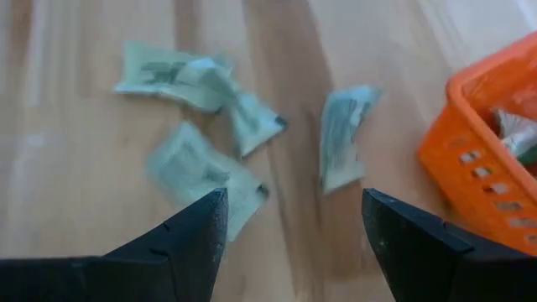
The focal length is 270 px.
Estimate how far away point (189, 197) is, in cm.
13.4
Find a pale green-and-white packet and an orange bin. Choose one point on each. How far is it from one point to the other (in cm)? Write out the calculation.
Pale green-and-white packet: pixel (190, 170), depth ≈ 13.6 cm
Orange bin: pixel (487, 184), depth ≈ 10.1 cm
Gap in the image plane ≈ 12.1 cm
Depth gap = 13.6 − 10.1 = 3.5 cm
Straight-line distance = √(gap in the image plane² + depth gap²) = √(12.1² + 3.5²) = 12.6 cm
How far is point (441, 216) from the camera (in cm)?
13.5
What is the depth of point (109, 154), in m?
0.145
